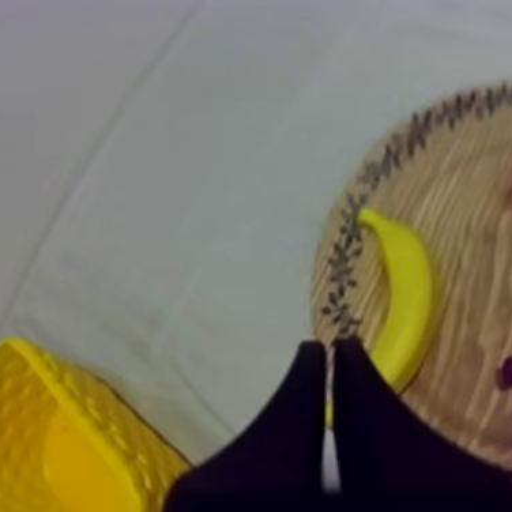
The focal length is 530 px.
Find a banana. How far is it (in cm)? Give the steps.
Pixel: (405, 293)
Edges: (394, 221), (408, 384)
Apparent span = √((408 - 394)² + (384 - 221)²) = 164 px
Physical span ≈ 11.6 cm
Distance from the camera = focal length × physical span / apparent span = 530 × 11.6 / 164 = 37.5 cm
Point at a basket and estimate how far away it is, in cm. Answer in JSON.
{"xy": [34, 441], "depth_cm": 45.1}
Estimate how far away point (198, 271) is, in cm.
46.1
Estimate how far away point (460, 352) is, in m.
0.362
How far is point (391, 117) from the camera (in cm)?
43.9
